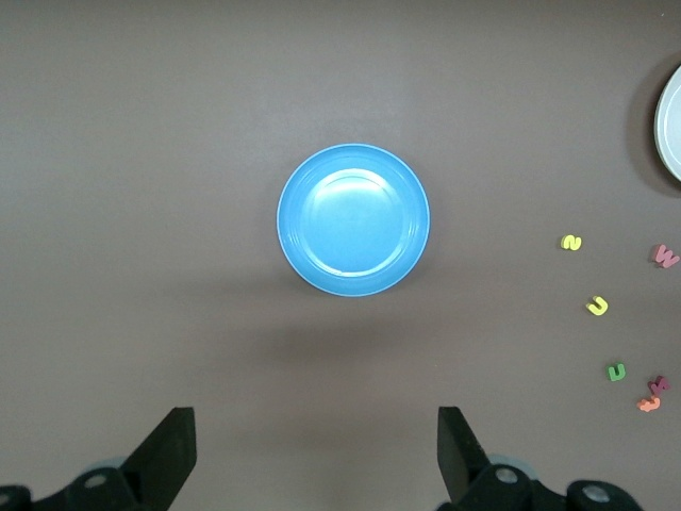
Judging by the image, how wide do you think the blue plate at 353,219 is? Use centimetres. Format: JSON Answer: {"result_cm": 19.9}
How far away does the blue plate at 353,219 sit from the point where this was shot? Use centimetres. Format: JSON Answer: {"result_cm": 54.8}
